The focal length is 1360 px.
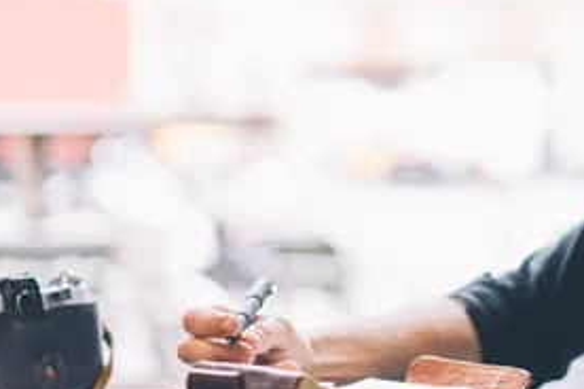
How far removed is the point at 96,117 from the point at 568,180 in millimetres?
1149

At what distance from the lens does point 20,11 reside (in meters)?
3.29

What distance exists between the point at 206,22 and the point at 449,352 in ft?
6.33

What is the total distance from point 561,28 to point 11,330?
2116mm

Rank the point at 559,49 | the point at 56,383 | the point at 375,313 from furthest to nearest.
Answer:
the point at 559,49 → the point at 375,313 → the point at 56,383

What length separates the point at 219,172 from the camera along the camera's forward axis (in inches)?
132

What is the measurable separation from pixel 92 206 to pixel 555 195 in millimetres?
1160

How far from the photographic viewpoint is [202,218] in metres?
3.36

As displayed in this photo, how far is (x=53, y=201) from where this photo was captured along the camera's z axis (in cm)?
345

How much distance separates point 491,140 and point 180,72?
0.76 metres

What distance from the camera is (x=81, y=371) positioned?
1252 mm

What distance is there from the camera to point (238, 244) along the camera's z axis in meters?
3.32

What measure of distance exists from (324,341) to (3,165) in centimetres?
219

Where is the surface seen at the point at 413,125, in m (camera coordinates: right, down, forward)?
(0.28, -0.16, 3.18)

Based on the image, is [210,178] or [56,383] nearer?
[56,383]

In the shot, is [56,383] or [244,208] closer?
[56,383]

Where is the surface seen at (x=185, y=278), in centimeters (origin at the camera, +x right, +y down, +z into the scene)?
(-26, 20, 332)

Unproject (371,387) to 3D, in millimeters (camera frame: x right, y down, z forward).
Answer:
(67, 162, 1143)

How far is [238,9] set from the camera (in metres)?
3.22

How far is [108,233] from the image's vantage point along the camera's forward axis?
3409 mm

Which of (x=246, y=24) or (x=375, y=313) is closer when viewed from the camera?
(x=375, y=313)

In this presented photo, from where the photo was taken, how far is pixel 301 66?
127 inches

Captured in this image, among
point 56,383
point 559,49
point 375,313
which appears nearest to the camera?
point 56,383
